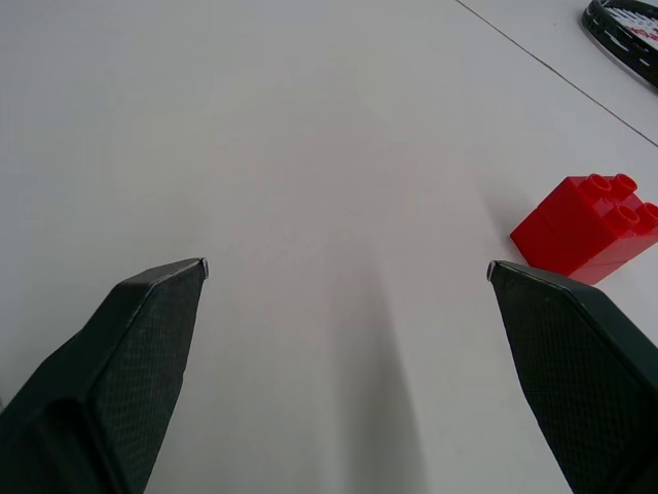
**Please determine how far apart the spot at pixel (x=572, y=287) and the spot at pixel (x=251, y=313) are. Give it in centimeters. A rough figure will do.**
approx. 9 centimeters

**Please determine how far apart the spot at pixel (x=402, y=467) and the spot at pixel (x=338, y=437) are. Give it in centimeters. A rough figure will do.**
approx. 2 centimeters

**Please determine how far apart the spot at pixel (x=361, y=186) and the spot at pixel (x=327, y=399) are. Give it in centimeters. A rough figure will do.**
approx. 10 centimeters

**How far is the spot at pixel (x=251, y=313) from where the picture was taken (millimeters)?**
approx. 131 millimeters

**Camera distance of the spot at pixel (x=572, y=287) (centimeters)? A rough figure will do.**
approx. 7 centimeters

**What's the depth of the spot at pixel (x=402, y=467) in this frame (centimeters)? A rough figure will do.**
approx. 11 centimeters

